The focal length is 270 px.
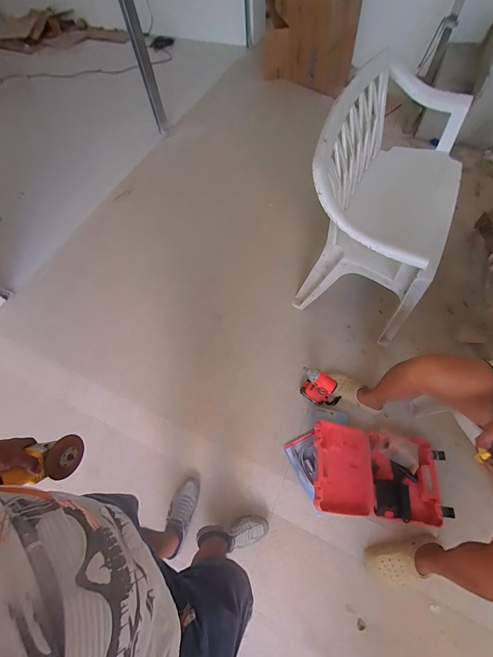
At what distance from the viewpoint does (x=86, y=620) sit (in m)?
0.228

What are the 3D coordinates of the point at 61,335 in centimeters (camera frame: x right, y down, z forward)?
(-110.0, 4.4, 160.9)

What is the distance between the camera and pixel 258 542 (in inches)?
41.24

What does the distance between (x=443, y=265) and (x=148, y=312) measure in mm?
1817

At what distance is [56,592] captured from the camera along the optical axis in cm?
21.9

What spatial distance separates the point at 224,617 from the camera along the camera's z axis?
1.529 ft

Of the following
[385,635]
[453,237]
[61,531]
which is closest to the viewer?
[61,531]

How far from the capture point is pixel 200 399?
1350 millimetres

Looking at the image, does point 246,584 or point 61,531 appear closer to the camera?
point 61,531

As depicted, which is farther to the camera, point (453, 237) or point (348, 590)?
point (453, 237)

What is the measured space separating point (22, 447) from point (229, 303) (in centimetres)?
144.7

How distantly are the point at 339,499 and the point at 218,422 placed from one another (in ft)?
1.954

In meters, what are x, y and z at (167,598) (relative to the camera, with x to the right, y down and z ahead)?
(-0.126, 0.435, 0.430)

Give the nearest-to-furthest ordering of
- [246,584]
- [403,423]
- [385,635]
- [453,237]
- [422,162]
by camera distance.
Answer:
[246,584]
[385,635]
[403,423]
[422,162]
[453,237]

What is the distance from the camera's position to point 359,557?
3.304 ft

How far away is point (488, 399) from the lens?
30.34 inches

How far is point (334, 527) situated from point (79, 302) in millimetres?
1786

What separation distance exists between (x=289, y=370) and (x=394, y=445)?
0.525 meters

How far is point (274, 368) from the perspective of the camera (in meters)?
1.363

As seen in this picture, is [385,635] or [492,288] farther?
[492,288]

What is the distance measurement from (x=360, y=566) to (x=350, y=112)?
1.743 meters

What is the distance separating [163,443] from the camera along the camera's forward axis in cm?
126.0

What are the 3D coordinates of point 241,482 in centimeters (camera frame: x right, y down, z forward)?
(-2.1, 65.3, 113.3)
